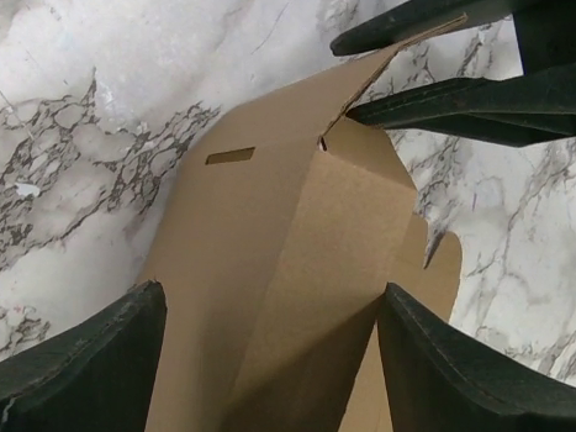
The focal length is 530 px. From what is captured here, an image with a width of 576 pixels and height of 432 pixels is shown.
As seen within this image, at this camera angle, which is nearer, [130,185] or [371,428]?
[130,185]

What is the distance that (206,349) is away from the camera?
14.1cm

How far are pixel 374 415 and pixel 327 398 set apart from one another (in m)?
0.186

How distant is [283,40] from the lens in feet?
0.895

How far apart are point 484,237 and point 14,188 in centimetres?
27.5

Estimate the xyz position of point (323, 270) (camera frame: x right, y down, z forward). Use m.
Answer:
(0.009, 0.013, 0.128)

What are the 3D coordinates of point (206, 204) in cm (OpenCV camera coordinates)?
(-2.8, -0.4, 18.3)

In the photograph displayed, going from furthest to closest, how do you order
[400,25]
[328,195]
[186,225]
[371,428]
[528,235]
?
[528,235]
[371,428]
[186,225]
[400,25]
[328,195]

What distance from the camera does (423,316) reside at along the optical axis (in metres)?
0.113

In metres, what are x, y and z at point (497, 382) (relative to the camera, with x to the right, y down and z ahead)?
(0.031, 0.024, 0.077)

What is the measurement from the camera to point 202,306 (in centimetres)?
15.3

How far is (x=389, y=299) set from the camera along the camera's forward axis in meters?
0.129

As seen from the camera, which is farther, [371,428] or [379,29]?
[371,428]

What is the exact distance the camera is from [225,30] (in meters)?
0.258

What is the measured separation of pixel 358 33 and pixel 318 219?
0.269 feet

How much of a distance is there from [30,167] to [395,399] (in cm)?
17.5

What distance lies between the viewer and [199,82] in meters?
0.253

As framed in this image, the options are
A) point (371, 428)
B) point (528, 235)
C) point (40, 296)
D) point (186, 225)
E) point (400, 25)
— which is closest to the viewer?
point (400, 25)

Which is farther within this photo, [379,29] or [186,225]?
[186,225]

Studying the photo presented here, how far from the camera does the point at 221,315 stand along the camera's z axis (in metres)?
0.140

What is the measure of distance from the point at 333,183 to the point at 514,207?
0.275 meters

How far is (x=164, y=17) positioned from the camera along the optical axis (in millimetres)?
244

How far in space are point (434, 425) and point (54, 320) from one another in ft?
0.611
